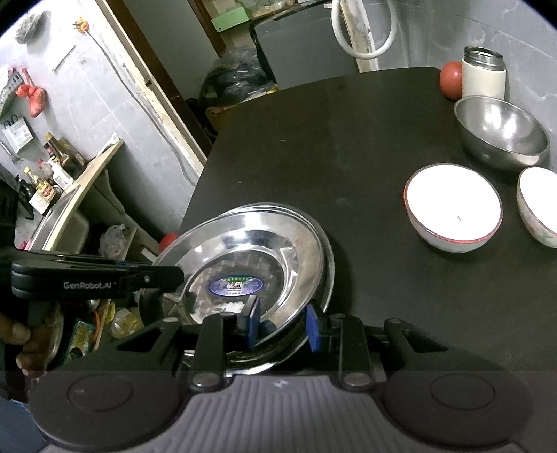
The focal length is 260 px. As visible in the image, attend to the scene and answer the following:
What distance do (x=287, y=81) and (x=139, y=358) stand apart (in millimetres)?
1246

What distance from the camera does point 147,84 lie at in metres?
0.716

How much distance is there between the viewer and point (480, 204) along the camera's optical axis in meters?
0.174

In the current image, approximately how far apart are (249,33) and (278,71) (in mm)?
926

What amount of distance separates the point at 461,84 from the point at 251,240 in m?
0.385

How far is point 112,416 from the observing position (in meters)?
0.034

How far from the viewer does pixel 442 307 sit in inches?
6.73

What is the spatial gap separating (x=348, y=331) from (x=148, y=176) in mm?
1186

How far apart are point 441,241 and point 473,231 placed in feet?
0.099

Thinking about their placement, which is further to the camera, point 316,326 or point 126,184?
point 126,184

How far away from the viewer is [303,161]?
1.101ft

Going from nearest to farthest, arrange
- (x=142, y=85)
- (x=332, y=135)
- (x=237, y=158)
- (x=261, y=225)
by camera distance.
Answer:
1. (x=261, y=225)
2. (x=332, y=135)
3. (x=237, y=158)
4. (x=142, y=85)

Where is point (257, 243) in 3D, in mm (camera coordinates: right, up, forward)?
(-21, -5, 226)

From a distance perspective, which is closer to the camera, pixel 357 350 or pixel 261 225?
pixel 357 350

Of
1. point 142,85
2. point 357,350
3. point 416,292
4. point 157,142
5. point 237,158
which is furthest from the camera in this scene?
point 157,142

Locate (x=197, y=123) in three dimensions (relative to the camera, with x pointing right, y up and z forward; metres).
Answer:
(-0.361, 0.489, 0.997)

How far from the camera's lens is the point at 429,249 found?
0.665 feet

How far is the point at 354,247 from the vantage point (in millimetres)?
234

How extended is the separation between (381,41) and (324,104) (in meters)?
0.434

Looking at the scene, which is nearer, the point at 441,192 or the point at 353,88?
the point at 441,192

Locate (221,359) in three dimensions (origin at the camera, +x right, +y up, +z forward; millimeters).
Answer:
(-16, -33, 64)

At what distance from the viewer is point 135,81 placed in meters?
0.688

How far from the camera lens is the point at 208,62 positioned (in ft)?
5.302
